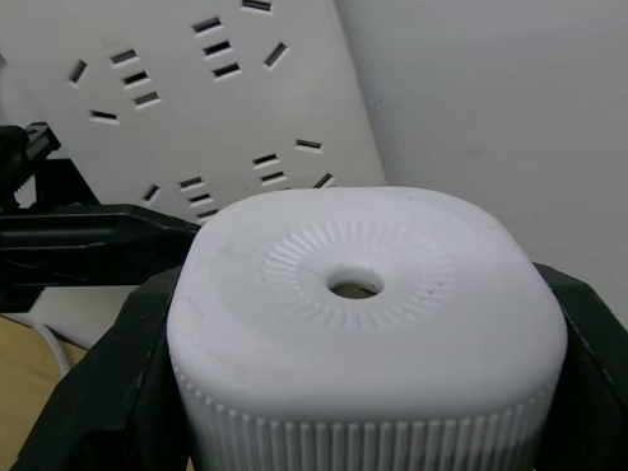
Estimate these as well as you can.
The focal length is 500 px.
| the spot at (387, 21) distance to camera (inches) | 7 |
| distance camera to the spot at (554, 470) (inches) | 3 |
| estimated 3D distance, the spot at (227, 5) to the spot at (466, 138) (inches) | 4 |
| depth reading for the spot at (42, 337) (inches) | 17 |
